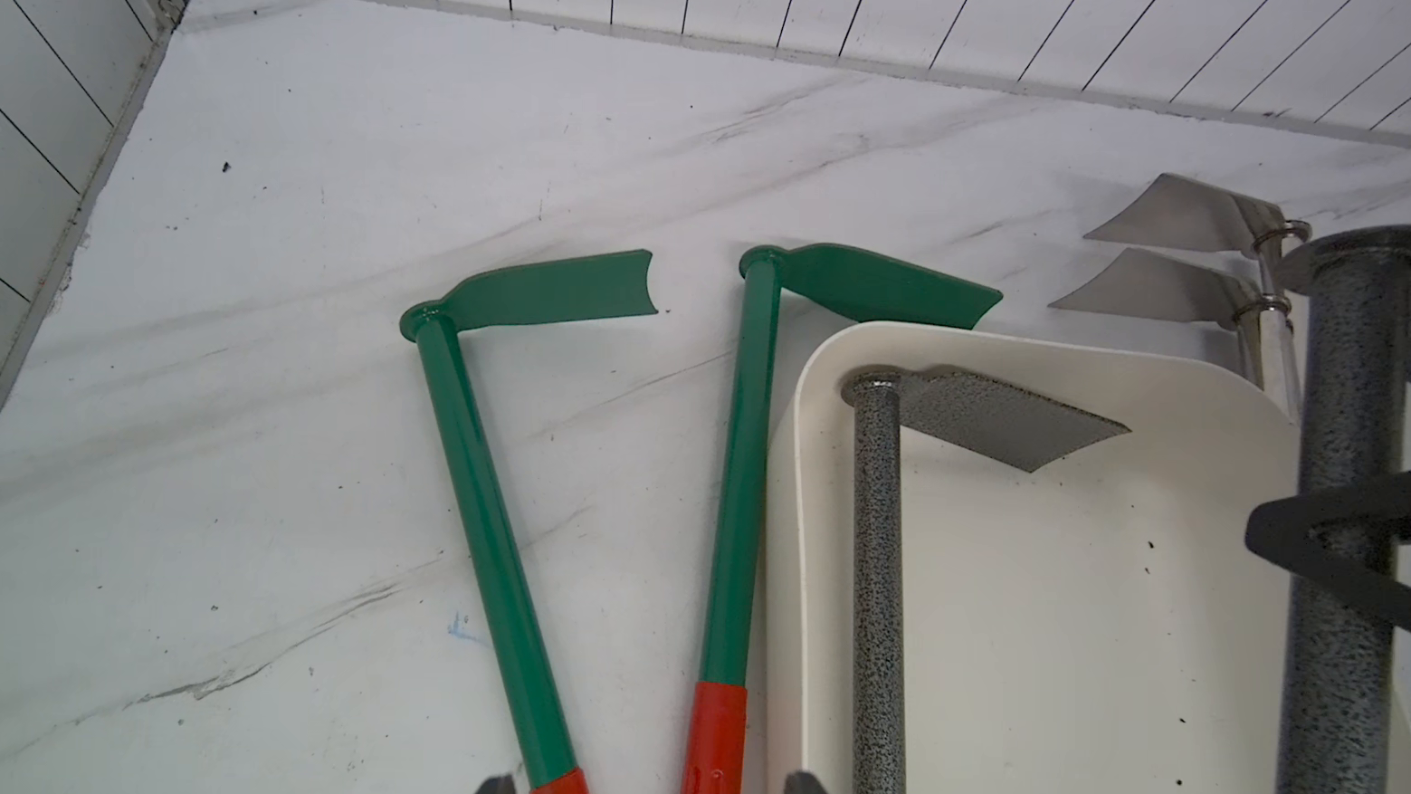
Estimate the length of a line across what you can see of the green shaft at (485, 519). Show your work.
Actual span: about 22.1 cm
Edge pixels: (431, 313), (554, 779)
Apparent span = sqrt((554 - 431)^2 + (779 - 313)^2) = 482 px
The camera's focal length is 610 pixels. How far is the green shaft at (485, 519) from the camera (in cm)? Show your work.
Distance from the camera = focal length * actual span / apparent span = 610 * 22.1 / 482 = 28.0 cm
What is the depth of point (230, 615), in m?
0.28
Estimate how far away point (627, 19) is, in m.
0.46
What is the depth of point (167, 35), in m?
0.41
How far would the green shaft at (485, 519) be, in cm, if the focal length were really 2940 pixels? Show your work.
Distance from the camera = focal length * actual span / apparent span = 2940 * 22.1 / 482 = 134.8 cm
